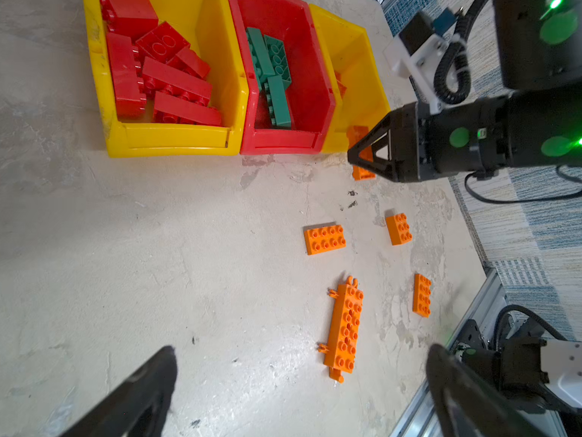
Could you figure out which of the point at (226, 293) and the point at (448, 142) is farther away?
The point at (226, 293)
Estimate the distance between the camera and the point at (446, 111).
Around 0.223 m
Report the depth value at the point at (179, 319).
Around 0.249 m
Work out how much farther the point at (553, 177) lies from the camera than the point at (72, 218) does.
Around 0.289 m
